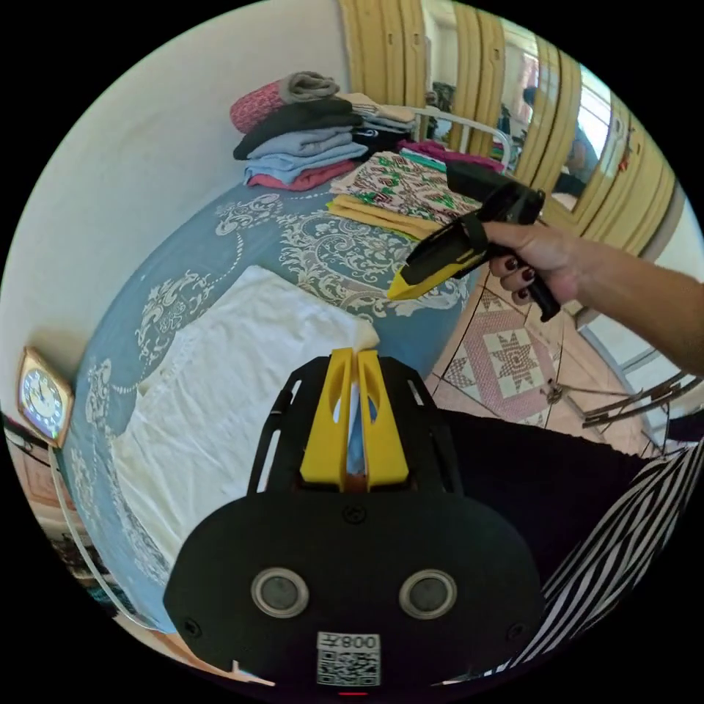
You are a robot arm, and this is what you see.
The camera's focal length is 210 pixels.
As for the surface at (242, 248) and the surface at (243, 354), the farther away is the surface at (242, 248).
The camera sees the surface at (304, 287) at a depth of 39.7 cm.
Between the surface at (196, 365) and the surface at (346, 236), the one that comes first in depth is the surface at (196, 365).
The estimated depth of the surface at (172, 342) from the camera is 36.7 cm.
